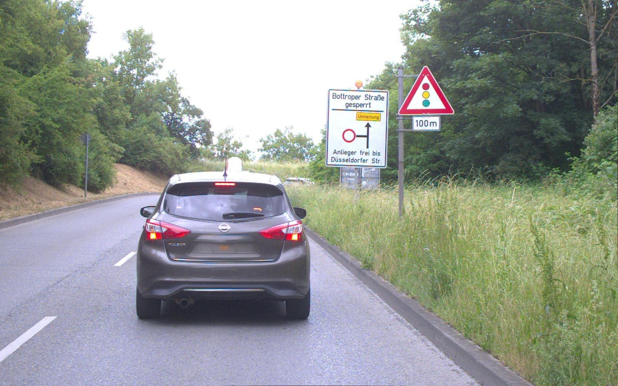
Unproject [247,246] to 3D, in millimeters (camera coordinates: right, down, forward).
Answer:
(-572, 549, 10633)

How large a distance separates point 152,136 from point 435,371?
69982 mm

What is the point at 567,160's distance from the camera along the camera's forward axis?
125 feet

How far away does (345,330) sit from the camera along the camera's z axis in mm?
10853

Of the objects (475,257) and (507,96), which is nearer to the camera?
(475,257)

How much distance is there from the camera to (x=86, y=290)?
14010mm

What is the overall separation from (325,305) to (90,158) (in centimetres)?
3721

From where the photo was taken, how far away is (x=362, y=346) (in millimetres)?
9885

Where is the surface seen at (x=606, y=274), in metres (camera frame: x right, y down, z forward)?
(1.93, 0.55, 7.11)

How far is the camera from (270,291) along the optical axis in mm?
10694

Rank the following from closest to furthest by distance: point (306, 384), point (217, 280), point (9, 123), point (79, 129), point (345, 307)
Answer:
1. point (306, 384)
2. point (217, 280)
3. point (345, 307)
4. point (9, 123)
5. point (79, 129)

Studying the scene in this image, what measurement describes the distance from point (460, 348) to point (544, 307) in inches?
50.3

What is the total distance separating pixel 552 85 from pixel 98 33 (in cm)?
1911

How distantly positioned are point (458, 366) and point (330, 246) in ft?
47.1

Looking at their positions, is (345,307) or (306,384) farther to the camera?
(345,307)

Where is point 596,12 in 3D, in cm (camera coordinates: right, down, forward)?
(941, -570, 3578)

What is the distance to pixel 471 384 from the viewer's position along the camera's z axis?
317 inches

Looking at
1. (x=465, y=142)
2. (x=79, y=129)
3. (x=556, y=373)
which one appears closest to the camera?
(x=556, y=373)

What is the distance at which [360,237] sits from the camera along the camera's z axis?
1944 centimetres

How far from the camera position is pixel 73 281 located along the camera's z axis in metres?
15.1

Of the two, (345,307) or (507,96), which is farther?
(507,96)

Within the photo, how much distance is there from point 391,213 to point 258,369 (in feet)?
30.8

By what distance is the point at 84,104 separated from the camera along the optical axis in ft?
133
